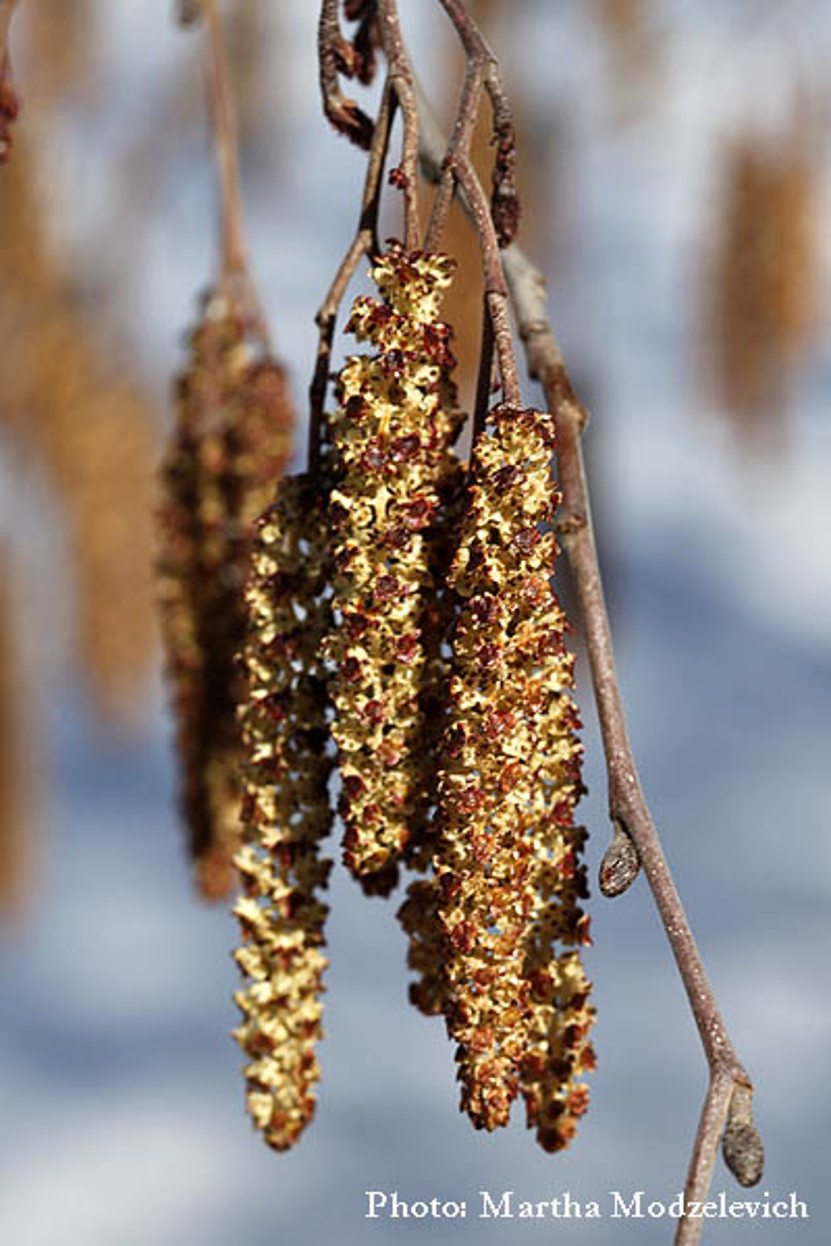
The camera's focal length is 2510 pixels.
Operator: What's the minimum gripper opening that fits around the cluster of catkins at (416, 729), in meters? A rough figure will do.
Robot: 0.03 meters
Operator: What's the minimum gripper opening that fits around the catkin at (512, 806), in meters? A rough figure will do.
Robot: 0.01 meters
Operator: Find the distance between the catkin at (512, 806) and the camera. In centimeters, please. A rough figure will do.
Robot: 19 centimeters
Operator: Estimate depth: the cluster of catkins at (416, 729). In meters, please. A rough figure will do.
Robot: 0.20 meters
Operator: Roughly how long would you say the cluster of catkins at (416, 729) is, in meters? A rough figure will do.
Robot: 0.07 meters
